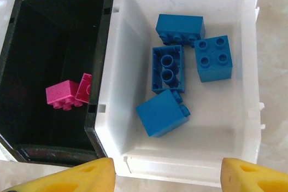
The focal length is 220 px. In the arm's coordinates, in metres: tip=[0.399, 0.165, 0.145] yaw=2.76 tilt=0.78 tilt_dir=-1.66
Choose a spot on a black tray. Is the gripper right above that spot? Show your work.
Black tray: pixel (24, 14)
Spot straight below the gripper: (197, 160)
Error right in the image ≈ -0.177 m
Error up in the image ≈ 0.150 m
Image right, in the arm's axes = (cos(yaw), sin(yaw)) = (cos(2.76), sin(2.76)) = (-0.928, 0.372)
Image up, in the arm's axes = (-sin(yaw), cos(yaw)) = (-0.372, -0.928)
Move = error right × image right + error up × image up = -0.177 × (-0.928, 0.372) + 0.150 × (-0.372, -0.928) = (0.108, -0.205) m
New position = tip + move = (0.399, 0.165) + (0.108, -0.205) = (0.507, -0.040) m
Length of the move = √(0.108² + (-0.205)²) = 0.232 m
Lined up (within 0.02 m)? 0.232 ≥ 0.02, so no
